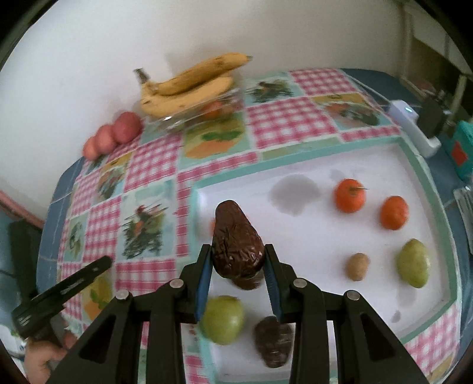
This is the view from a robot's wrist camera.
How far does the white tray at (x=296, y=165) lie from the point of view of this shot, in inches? roughly 7.9 inches
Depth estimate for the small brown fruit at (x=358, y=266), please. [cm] roughly 12.9 centimetres
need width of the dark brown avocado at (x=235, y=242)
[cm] roughly 3.0 centimetres
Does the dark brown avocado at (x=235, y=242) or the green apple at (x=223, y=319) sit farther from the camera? the green apple
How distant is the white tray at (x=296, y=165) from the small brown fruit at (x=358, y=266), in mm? roughly 131 millimetres
